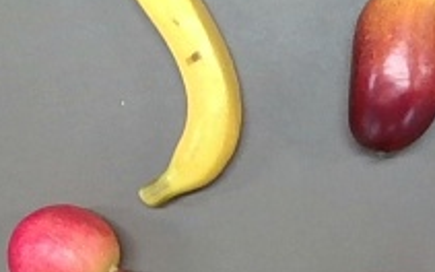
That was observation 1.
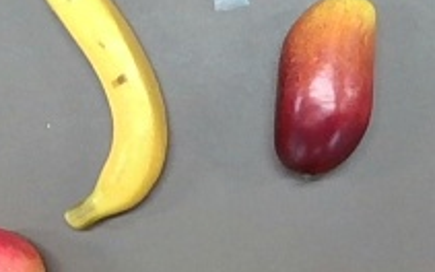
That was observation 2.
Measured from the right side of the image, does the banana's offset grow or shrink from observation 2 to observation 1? shrink
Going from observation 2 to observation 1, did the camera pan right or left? left
